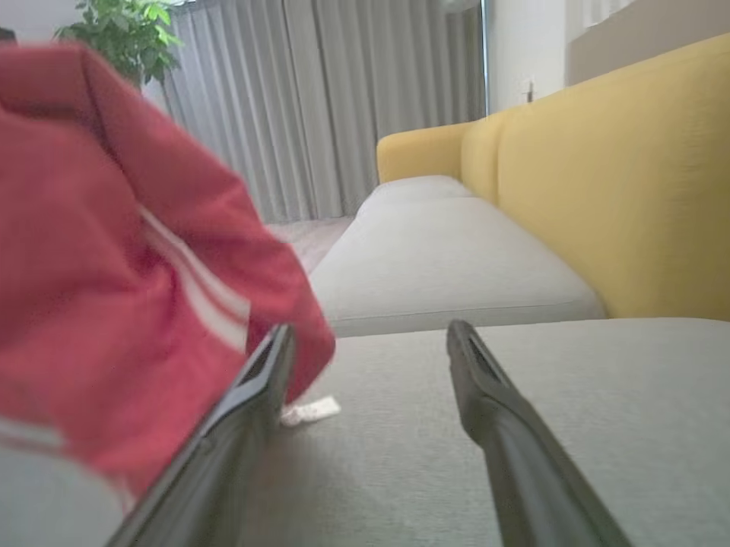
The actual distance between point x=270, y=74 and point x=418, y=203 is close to 2.81m.
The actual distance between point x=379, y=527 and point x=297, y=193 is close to 3.85m.
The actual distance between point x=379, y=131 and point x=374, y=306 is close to 3.31m.
